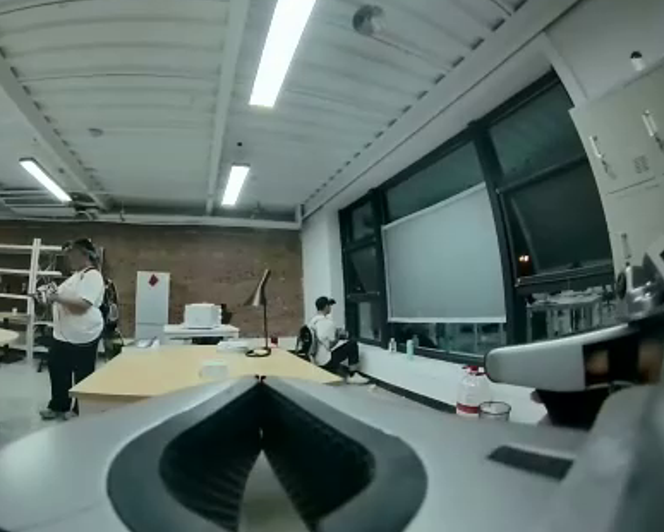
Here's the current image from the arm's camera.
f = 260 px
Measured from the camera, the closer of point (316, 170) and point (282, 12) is point (282, 12).
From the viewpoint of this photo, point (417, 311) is 320 cm away.
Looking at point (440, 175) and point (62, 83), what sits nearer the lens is point (62, 83).
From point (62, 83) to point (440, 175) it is 393 cm.
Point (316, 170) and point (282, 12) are 262 cm apart.
